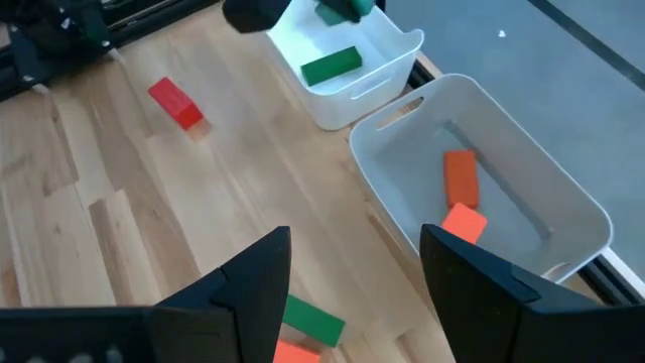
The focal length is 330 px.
Imagine someone sliding the green block near x=305, y=318 over to the red block near x=171, y=97. Right or left, in the image?
(A) right
(B) left
Answer:
(B) left
With respect to the picture, does the green block near x=305, y=318 head down or up to reach the red block near x=171, y=97?
(A) up
(B) down
Answer:
(A) up
Which horizontal direction does the salmon-pink bar block near x=465, y=223 take toward the green block near x=305, y=318 in this image, right or left?
(A) right
(B) left
Answer:
(B) left
Is the measured width of the red block near x=171, y=97 below 0.57 inches?
(A) Yes
(B) No
Answer:
(B) No
